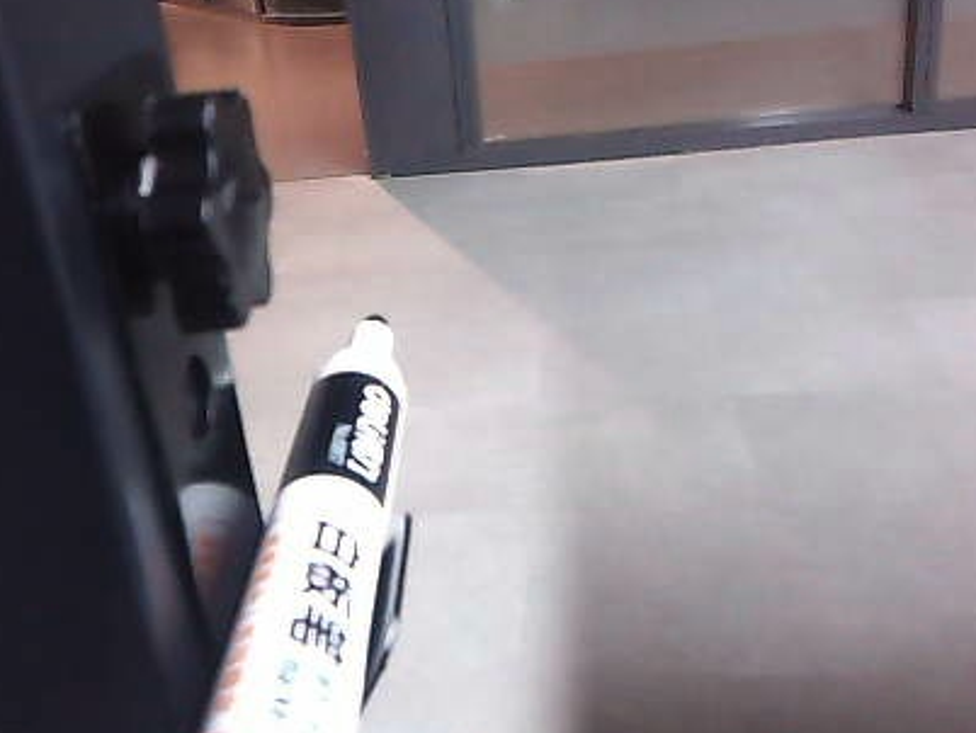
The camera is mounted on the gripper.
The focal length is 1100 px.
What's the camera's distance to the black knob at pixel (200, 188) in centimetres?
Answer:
~10.0 cm.
